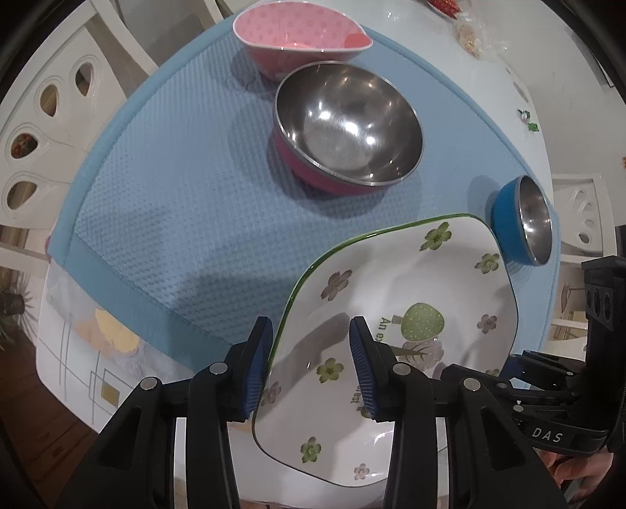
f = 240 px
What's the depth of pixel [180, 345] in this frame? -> About 6.4 in.
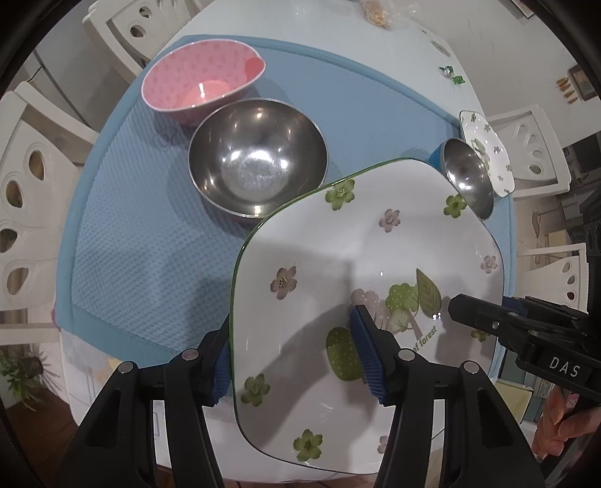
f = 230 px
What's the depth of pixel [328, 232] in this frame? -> About 5.1 in.
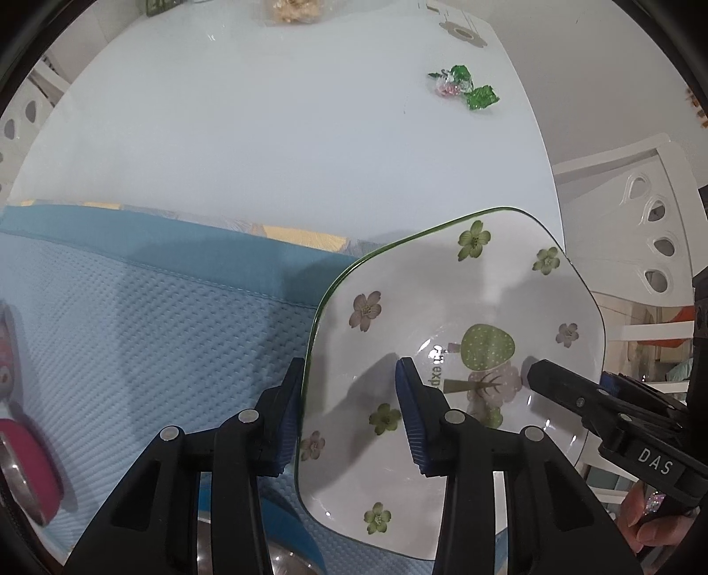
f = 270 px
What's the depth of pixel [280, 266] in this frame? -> About 6.2 in.
